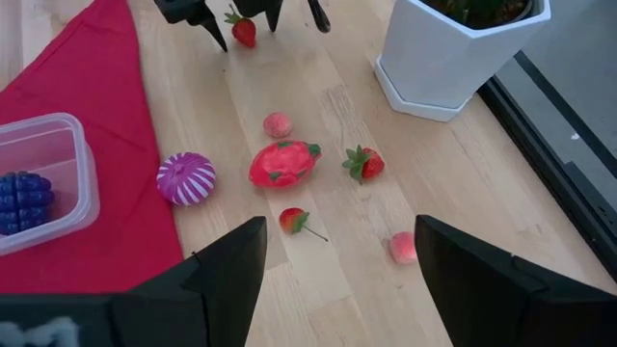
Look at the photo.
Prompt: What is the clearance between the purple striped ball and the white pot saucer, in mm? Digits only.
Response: 220

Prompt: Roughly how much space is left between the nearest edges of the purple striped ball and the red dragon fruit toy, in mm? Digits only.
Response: 35

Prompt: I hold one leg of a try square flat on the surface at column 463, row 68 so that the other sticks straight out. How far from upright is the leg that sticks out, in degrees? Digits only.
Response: 82

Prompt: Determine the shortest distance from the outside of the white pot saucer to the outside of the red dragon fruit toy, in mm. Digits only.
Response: 118

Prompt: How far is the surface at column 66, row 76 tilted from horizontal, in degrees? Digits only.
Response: 1

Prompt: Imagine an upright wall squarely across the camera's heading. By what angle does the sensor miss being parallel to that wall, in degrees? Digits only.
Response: 66

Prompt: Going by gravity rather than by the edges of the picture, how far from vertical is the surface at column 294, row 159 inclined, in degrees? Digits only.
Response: 67

